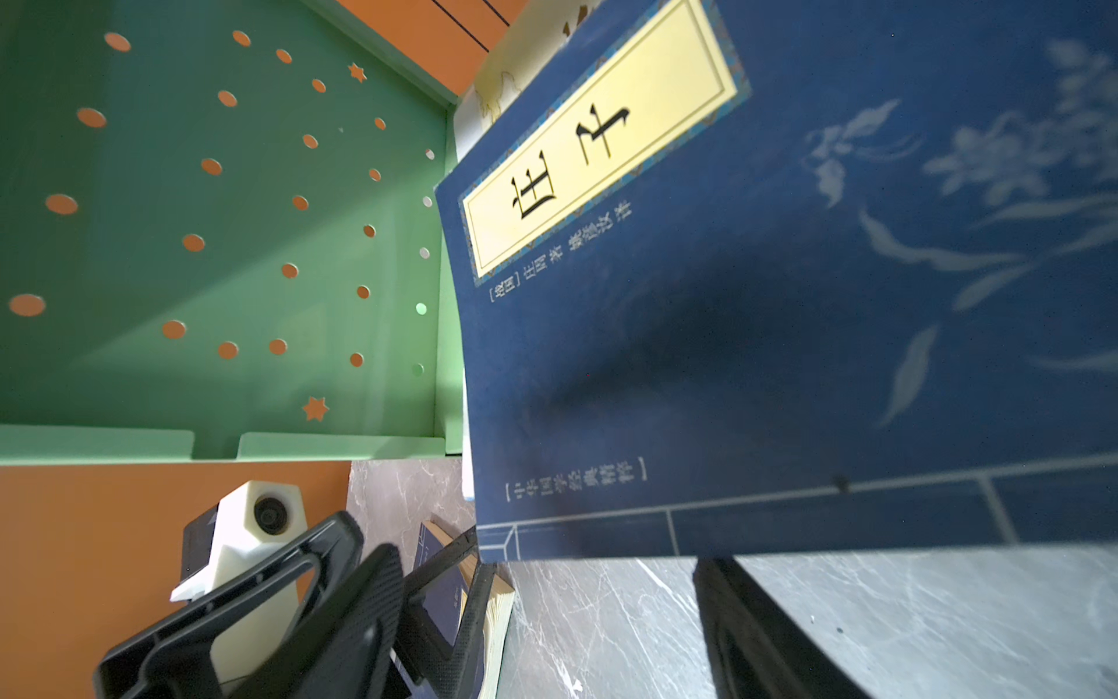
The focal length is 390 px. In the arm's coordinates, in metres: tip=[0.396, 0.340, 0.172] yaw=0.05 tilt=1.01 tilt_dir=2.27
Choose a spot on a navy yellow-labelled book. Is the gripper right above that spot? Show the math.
Navy yellow-labelled book: at (726, 333)
Spot straight below the gripper: (584, 556)
Offset right in the picture ≈ 0.043 m
Offset up in the picture ≈ 0.048 m
Picture right, in the arm's axes = (cos(yaw), sin(yaw)) = (cos(0.05), sin(0.05)) = (0.999, 0.050)
Picture up, in the arm's axes = (-sin(yaw), cos(yaw)) = (-0.050, 0.999)
Move = offset right * picture right + offset up * picture up = 0.043 * (0.999, 0.050) + 0.048 * (-0.050, 0.999) = (0.041, 0.050) m
Target = tip + move = (0.396, 0.340) + (0.041, 0.050) = (0.437, 0.390) m
Length of the move = sqrt(0.041^2 + 0.050^2) = 0.065 m
Lined up (within 0.02 m)? 0.065 >= 0.02, so no
